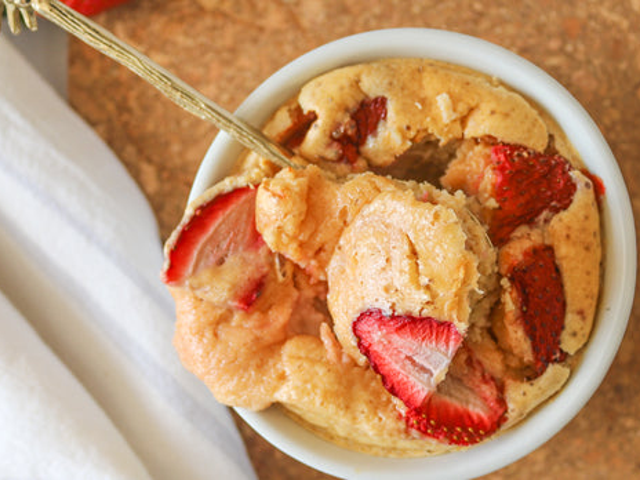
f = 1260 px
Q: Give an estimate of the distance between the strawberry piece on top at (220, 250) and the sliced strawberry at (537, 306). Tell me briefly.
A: I'd say 6.9cm.
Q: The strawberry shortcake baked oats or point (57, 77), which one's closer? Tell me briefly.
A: The strawberry shortcake baked oats is nearer.
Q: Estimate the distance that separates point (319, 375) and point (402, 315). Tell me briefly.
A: I'd say 2.7cm.
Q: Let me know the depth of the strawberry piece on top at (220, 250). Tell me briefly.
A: Estimated at 27.0cm.
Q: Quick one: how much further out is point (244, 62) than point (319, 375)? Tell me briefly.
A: Depth difference is 6.3cm.
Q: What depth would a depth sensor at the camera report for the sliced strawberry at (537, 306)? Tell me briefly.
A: It's 26.6cm away.
